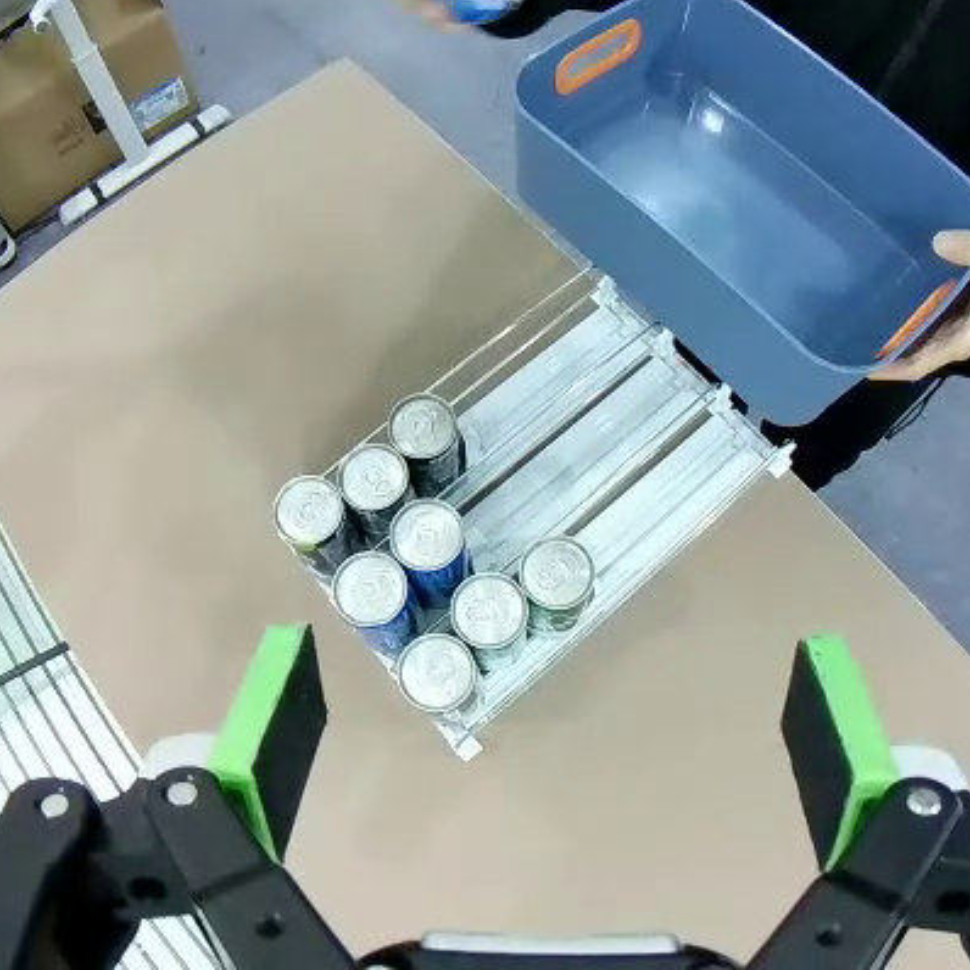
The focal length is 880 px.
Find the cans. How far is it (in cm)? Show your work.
Pixel: (420, 576)
Endpoints: (408, 505), (455, 585)
Size in pixels = sqrt((455 - 408)**2 + (585 - 505)**2) = 93 px
True size ~ 6.5 cm
Distance = focal length * true size / size in pixels = 880 * 6.5 / 93 = 61.5 cm
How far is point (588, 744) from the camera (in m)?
0.666
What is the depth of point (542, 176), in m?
0.549
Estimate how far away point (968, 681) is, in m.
0.682
